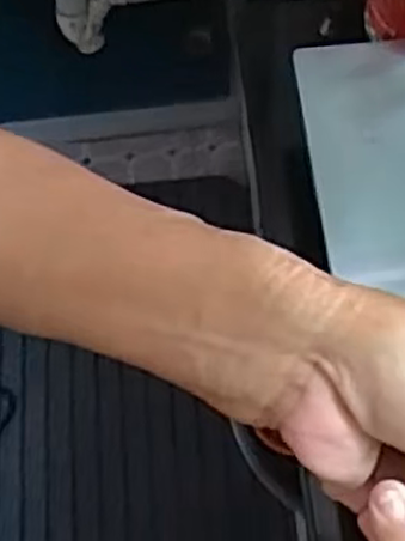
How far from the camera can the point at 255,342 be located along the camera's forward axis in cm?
29.7

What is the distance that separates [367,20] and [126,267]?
51.8 centimetres

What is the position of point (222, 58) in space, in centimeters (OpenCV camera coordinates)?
(3.6, -37.6, 150.0)

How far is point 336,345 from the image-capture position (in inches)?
11.13

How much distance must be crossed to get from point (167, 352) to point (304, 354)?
0.054 meters

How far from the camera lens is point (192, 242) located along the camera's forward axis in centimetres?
31.2

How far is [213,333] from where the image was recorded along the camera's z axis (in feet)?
0.998

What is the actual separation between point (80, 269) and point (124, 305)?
0.022 metres

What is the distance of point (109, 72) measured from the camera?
5.118ft

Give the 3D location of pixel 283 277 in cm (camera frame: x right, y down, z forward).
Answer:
(2.7, 0.2, 29.4)

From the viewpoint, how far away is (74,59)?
5.095 feet

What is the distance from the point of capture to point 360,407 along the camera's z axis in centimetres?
28.5

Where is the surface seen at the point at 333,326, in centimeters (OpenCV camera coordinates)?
(4.3, 1.7, 28.4)

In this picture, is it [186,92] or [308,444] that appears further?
[186,92]

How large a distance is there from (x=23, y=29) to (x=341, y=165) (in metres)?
0.788

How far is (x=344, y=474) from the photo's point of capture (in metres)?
0.299

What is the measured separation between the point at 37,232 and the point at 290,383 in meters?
0.111

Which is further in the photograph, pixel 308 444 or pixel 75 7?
pixel 75 7

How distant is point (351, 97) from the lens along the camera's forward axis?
902 millimetres

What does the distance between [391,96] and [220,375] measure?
0.649m
